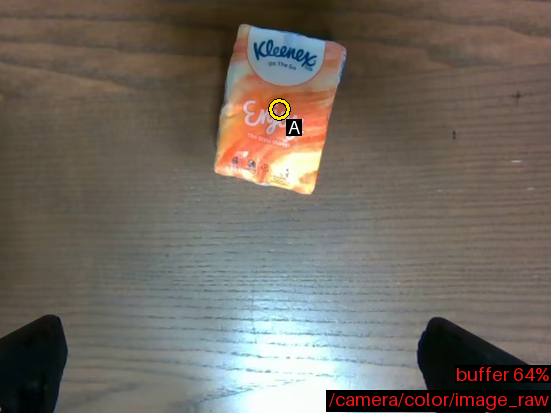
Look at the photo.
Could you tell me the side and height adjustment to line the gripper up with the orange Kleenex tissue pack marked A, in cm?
Right: 1.9 centimeters and up: 3.6 centimeters

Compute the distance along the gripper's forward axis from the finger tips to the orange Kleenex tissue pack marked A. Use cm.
10.8 centimeters

